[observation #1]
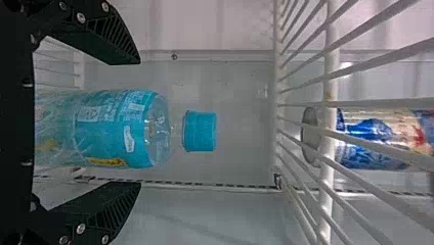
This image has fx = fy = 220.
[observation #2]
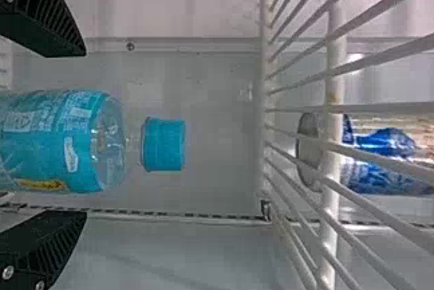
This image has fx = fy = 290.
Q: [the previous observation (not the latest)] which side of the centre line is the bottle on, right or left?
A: left
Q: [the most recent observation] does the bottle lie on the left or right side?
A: left
